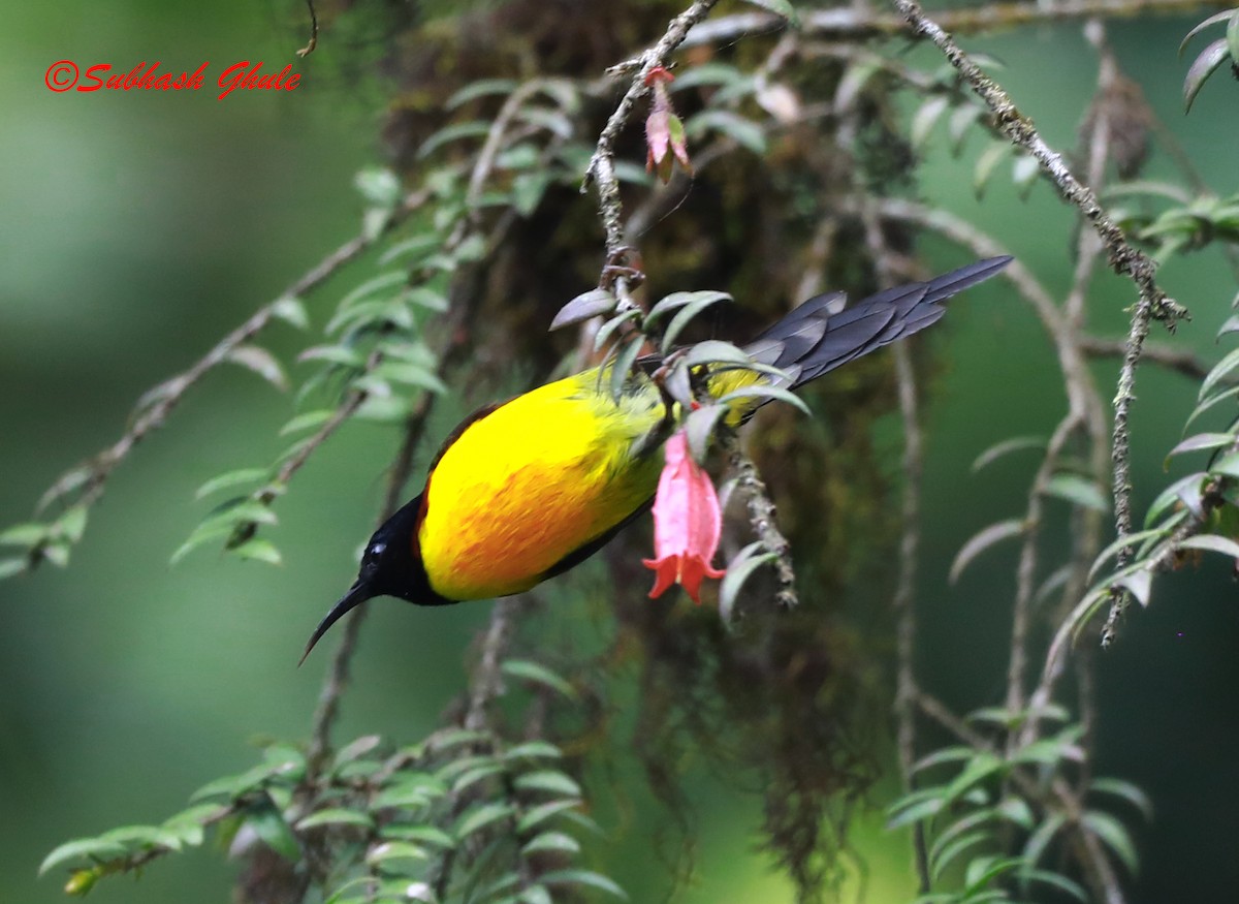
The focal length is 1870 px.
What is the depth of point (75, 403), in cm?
52.0
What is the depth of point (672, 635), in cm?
40.2
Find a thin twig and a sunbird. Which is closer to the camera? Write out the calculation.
Thin twig: pixel (222, 353), depth ~ 35.0 cm
Sunbird: pixel (594, 456), depth ~ 29.3 cm
Depths: 29.3 < 35.0
Closer: sunbird
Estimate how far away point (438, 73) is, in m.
0.435
